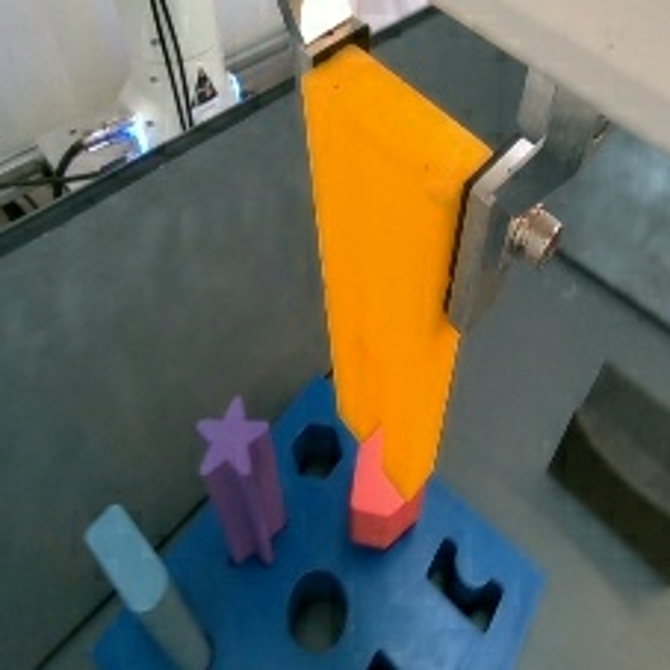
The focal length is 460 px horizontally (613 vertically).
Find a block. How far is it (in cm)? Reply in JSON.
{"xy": [240, 473], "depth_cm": 26.4}
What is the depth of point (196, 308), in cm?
41.0
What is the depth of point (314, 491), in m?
0.370
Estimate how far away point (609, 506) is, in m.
0.401
